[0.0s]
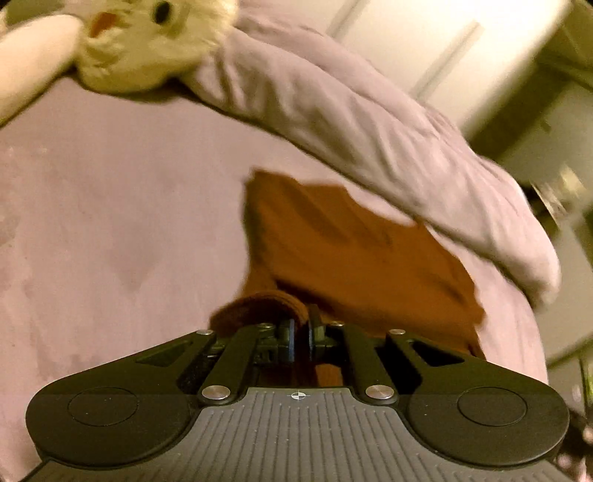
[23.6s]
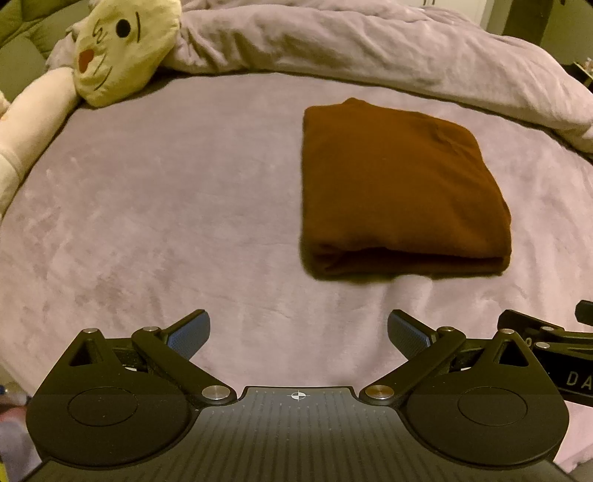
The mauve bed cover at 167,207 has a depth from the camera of 11.2 inches.
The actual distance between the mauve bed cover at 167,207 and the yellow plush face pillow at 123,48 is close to 15.2 inches.
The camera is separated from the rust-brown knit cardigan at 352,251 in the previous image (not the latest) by 15.1 inches.
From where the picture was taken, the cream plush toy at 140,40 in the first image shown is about 11.5 inches away.
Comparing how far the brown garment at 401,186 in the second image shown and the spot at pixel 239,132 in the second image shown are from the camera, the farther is the spot at pixel 239,132 in the second image shown.
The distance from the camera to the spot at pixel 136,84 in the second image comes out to 16.3 inches.
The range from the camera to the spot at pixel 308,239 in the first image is 13.7 inches.
